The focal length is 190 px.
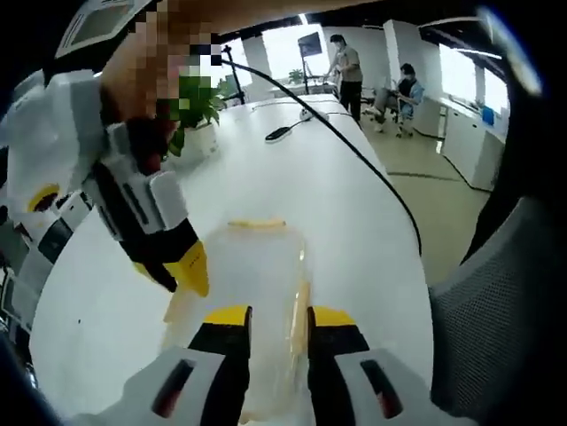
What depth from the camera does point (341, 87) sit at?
7.693 feet

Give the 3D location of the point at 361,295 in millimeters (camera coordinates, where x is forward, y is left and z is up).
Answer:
(187, -91, -87)

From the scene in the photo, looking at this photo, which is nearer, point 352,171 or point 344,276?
point 344,276

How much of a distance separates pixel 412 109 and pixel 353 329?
126.01 inches

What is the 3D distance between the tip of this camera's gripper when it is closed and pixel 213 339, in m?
0.064

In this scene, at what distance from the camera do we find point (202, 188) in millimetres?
418

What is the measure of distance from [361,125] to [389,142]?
84.2 cm

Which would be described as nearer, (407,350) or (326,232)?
(407,350)

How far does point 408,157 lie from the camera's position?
6.305 feet

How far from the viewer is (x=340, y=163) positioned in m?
0.397

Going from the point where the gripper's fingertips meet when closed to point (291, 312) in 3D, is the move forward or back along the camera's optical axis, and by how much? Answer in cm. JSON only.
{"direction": "forward", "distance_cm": 6.4}

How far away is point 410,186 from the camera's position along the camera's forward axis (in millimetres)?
1521

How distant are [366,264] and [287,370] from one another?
6.09 inches

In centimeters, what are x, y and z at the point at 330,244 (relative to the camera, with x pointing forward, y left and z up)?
(24.7, -6.7, -3.4)

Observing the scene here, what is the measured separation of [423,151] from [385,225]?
2804mm

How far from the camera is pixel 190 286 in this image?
11.8cm

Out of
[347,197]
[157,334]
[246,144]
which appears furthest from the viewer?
[246,144]

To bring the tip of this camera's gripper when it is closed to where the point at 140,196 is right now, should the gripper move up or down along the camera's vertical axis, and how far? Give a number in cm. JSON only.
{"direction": "up", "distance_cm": 6.3}

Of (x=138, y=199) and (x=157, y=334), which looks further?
(x=157, y=334)

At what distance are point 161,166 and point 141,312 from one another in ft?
2.057

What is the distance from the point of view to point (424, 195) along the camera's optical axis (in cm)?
140.6

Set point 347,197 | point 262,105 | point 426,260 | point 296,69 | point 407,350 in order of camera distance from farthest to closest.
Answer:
point 296,69
point 262,105
point 426,260
point 347,197
point 407,350

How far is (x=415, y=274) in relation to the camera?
0.186 m

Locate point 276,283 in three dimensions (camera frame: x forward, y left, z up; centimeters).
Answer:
(21.8, 0.4, -7.7)

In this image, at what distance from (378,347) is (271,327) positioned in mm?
118

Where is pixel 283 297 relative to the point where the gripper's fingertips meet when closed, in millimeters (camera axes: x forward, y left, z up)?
(79, -5, -39)

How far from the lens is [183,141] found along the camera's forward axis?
1.487 ft
